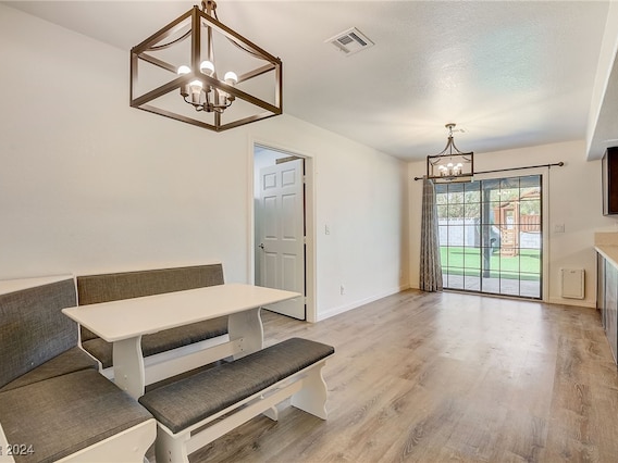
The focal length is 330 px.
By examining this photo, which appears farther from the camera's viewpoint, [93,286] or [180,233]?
[180,233]

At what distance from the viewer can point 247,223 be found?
3.29 meters

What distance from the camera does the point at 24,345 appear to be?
168 cm

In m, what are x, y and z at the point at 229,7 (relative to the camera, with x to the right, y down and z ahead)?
(-0.46, -1.31, 1.92)

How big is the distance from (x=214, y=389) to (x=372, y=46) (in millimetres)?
2341

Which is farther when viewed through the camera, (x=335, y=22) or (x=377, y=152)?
(x=377, y=152)

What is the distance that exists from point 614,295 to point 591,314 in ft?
6.31

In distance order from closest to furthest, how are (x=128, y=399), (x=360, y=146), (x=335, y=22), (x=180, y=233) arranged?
(x=128, y=399)
(x=335, y=22)
(x=180, y=233)
(x=360, y=146)

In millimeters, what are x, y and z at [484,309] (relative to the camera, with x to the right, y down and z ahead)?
(2486, 1097, 4531)

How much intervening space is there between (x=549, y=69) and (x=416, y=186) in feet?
12.0

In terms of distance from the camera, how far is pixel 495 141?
472 cm

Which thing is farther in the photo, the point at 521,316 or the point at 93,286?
the point at 521,316

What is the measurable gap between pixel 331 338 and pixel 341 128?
2585mm

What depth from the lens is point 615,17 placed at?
5.59ft

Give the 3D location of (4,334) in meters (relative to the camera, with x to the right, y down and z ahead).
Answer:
(-1.44, 0.49, 1.61)

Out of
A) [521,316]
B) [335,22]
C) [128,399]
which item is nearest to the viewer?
[128,399]

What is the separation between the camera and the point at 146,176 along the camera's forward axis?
8.50ft

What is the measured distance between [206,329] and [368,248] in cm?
315

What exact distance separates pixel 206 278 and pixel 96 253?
0.81 meters

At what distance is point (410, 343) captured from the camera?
325cm

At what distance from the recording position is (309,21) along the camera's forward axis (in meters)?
2.04

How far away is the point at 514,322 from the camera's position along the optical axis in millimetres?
3912

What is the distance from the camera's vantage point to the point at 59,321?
1.96m
